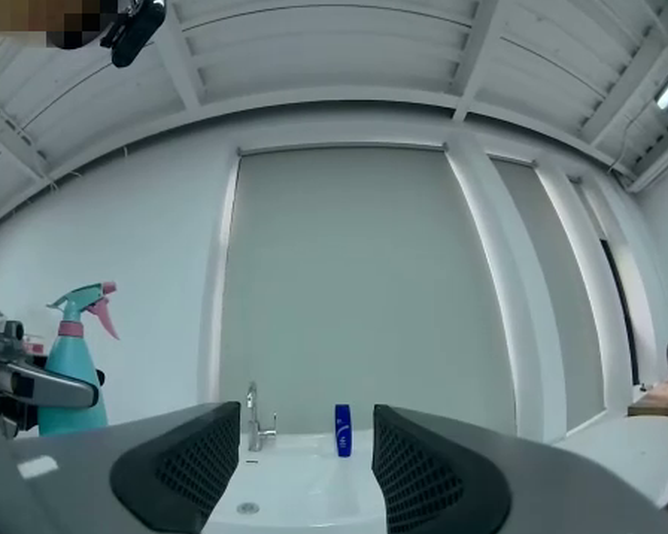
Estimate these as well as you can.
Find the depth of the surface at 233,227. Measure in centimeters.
123.4 centimeters
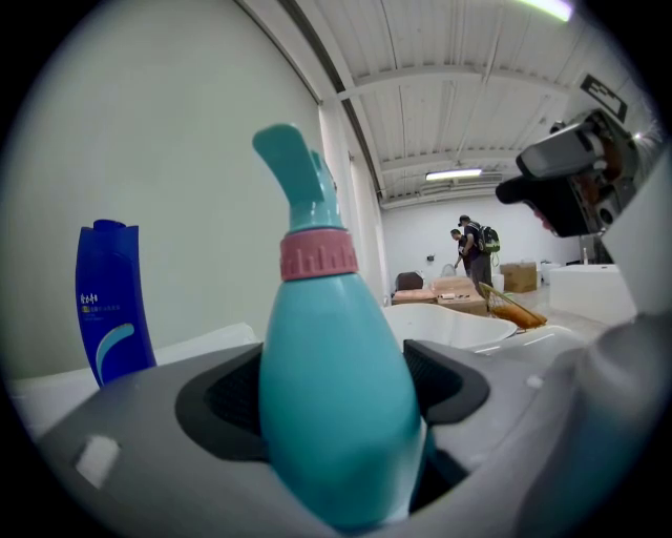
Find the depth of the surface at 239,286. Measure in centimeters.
40.3 centimeters
